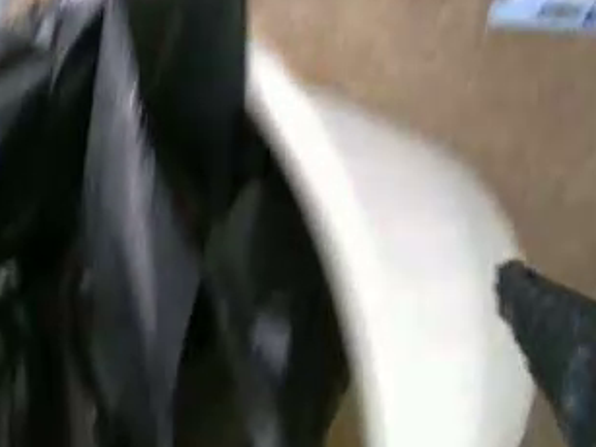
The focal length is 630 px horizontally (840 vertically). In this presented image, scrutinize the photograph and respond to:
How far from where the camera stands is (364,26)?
65.9 cm

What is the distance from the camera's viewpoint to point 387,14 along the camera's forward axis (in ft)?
2.137

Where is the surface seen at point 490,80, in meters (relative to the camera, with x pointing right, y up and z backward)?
(0.160, 0.091, -0.591)

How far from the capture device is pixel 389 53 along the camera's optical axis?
639 millimetres

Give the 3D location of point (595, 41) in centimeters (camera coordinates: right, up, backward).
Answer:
(23.0, 10.7, -56.0)

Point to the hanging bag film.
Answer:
(138, 232)

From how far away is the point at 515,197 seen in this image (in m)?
0.552

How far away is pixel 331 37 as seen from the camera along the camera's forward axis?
0.672 meters

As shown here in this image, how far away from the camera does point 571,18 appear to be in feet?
1.878

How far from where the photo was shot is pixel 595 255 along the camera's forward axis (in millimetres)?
515

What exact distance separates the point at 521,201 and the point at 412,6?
0.597 feet

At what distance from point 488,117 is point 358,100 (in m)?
0.120

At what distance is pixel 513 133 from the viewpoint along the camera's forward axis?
569mm

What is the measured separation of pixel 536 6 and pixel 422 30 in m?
0.095
